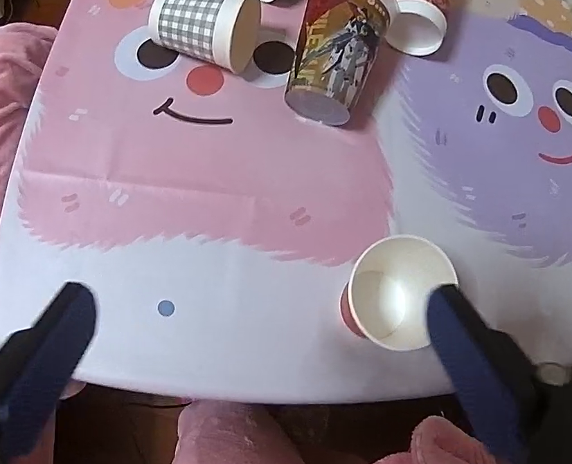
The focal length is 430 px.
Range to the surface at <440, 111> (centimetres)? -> around 38.3 centimetres
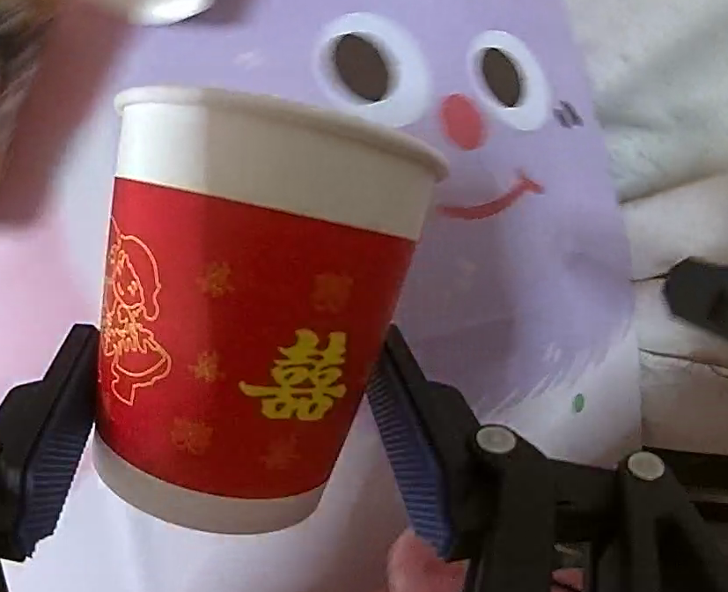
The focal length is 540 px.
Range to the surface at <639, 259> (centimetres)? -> around 35.4 centimetres
